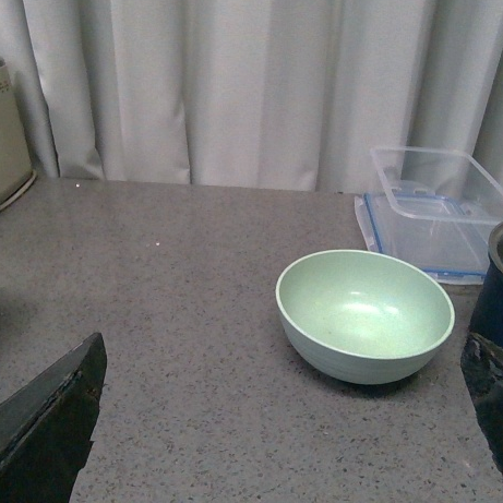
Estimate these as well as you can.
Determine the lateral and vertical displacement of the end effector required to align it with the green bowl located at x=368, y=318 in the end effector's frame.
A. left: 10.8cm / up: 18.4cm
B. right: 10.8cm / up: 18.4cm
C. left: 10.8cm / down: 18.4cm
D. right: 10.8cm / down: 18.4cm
D
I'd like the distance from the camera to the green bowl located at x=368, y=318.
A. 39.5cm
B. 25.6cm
A
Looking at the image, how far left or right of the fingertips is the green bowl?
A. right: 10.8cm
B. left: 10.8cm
A
